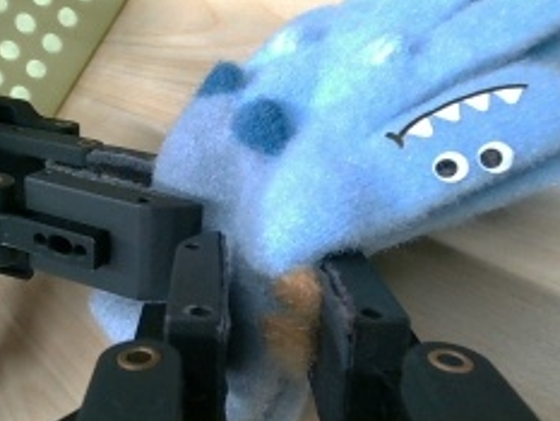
The distance between the camera and the surface at (x=366, y=54) comes out to 9.8 centimeters.
The surface at (x=239, y=191) is at a depth of 11.8 centimeters.
Measured from the camera, the surface at (x=123, y=10) is 27.0 centimeters away.
Seen from the camera, the surface at (x=416, y=251) lies at a depth of 13.2 centimeters.
The estimated depth of the surface at (x=378, y=417) from the camera is 7.3 centimeters.
The estimated distance from the surface at (x=416, y=251) to the surface at (x=549, y=354) is 3.6 centimeters.
Measured point to point, the surface at (x=123, y=10) and the surface at (x=366, y=54) are 21.2 centimeters apart.
